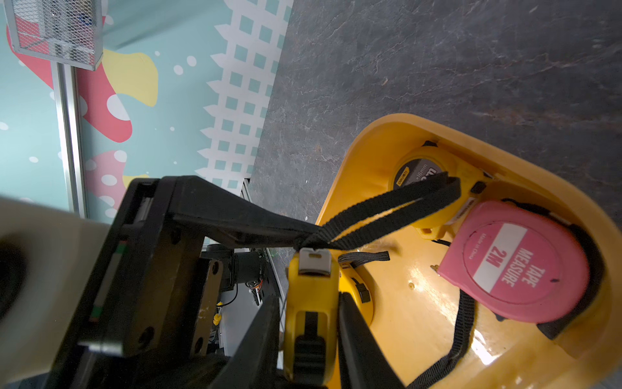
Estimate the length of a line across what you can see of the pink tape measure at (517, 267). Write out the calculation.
Real size ≈ 5.7 cm
Opposite edges: (493, 312), (545, 217)
Size in pixels = sqrt((545 - 493)^2 + (312 - 217)^2) = 108 px
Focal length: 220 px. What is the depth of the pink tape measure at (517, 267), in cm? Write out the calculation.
Depth = focal length * real size / size in pixels = 220 * 5.7 / 108 = 11.6 cm
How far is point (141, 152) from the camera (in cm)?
57.2
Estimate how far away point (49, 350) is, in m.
0.079
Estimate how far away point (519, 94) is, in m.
0.148
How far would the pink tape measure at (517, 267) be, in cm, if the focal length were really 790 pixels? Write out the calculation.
Depth = focal length * real size / size in pixels = 790 * 5.7 / 108 = 41.7 cm
